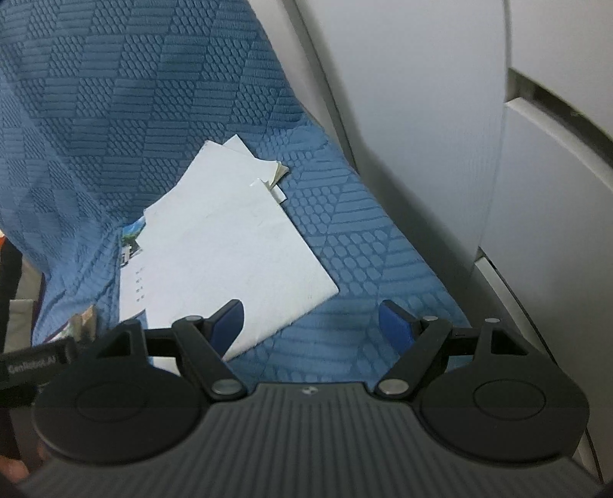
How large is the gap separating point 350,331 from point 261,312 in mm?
78

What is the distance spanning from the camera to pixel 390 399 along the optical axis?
5.3cm

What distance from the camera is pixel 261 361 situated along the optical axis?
0.209 m

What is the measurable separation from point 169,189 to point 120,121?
140 mm

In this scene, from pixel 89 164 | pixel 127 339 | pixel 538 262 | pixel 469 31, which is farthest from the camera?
pixel 89 164

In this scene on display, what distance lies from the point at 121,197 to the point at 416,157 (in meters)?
0.439

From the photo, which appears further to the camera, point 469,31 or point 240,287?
point 240,287

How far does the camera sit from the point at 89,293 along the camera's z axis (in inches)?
14.24

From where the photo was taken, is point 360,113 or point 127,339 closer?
point 127,339

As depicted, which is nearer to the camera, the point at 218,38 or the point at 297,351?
the point at 297,351

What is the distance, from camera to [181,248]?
12.65 inches

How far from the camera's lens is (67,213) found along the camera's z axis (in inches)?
16.33

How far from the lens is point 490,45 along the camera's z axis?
120 mm

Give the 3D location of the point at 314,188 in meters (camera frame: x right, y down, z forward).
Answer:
(0.004, -0.054, 0.302)

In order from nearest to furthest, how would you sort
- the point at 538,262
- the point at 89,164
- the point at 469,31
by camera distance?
1. the point at 469,31
2. the point at 538,262
3. the point at 89,164

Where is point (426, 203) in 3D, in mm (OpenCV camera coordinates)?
(160, -49, 371)

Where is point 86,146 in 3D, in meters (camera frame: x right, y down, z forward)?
(-0.336, -0.140, 0.313)

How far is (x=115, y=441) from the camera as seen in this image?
0.033 metres

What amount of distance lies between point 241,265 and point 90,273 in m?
0.350

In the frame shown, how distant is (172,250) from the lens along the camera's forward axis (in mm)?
329

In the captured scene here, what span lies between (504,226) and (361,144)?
0.320 meters

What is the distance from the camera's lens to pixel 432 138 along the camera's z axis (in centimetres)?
26.6

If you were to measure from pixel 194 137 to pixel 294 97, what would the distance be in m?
0.159
